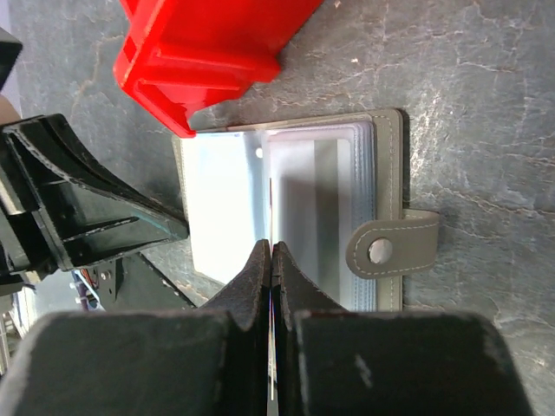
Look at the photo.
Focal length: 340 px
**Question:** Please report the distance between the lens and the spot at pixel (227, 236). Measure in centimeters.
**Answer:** 21.3cm

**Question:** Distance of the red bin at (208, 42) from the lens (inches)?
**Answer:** 5.3in

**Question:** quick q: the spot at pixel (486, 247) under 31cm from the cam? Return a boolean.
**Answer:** true

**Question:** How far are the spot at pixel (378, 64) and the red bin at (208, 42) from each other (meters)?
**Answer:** 0.070m

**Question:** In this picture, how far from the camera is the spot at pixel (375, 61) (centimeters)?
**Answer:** 14.1cm

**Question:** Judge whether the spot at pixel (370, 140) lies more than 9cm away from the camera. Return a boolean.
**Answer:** true

